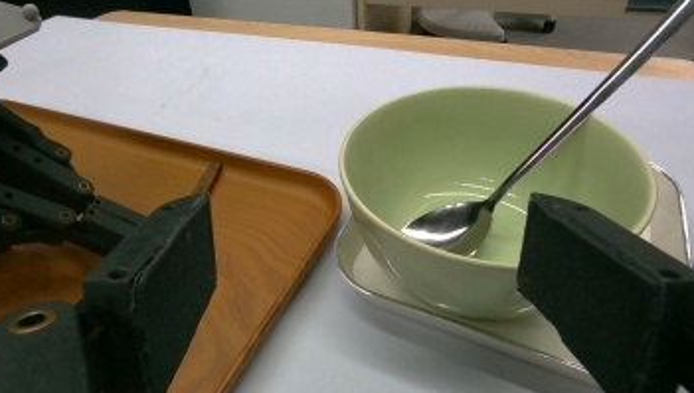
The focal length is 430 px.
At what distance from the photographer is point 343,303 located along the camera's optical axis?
0.206 m

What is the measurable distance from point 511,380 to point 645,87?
287 mm

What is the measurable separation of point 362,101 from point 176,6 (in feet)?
4.432

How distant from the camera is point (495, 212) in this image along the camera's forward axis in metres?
0.226

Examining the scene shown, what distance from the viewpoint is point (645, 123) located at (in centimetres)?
30.8

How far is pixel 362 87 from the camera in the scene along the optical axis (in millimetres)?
372

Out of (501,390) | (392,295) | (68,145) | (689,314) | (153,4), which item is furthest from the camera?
(153,4)

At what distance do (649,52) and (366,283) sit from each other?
0.160 m

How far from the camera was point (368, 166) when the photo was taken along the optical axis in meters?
0.207

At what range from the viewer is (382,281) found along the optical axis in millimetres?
209

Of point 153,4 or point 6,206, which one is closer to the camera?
point 6,206

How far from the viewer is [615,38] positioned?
5.923 feet

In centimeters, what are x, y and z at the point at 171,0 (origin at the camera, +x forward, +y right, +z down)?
(139.9, -59.1, -65.7)

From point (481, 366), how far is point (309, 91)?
0.873 feet

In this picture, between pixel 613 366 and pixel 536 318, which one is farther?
pixel 536 318

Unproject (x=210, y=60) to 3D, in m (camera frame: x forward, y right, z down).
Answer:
(0.443, -0.144, -0.144)

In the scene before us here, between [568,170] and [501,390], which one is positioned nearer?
[501,390]

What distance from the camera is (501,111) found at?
22.1cm

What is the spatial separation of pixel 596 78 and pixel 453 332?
0.932ft

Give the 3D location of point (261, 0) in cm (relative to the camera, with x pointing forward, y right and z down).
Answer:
(153.6, -31.0, -71.3)

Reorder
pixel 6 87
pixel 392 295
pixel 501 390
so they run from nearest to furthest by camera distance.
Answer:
pixel 501 390, pixel 392 295, pixel 6 87

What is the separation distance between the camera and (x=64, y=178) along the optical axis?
0.204 m

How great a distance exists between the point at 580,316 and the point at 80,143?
0.357m
